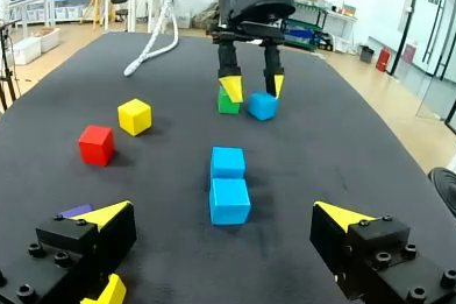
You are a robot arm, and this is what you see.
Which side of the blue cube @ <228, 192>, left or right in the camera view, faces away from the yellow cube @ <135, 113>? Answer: right
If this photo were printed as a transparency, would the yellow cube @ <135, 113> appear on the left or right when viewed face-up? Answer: left
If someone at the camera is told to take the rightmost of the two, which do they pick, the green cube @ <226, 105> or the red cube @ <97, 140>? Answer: the green cube
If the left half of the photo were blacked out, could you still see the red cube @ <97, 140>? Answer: no
